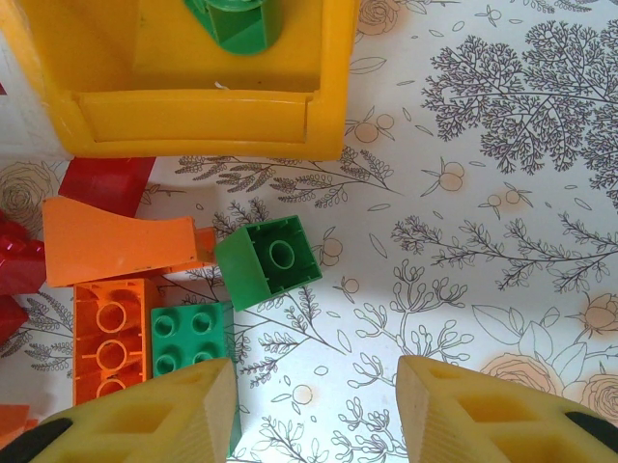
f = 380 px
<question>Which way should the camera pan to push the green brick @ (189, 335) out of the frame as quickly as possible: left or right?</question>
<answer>right</answer>
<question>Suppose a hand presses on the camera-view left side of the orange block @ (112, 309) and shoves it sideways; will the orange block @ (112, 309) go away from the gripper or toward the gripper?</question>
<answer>toward the gripper</answer>
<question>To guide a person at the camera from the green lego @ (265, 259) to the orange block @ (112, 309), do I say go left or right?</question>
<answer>left</answer>
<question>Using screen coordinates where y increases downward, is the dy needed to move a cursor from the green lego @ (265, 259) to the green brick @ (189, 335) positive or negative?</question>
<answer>positive</answer>
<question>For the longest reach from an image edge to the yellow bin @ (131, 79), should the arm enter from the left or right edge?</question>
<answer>right</answer>
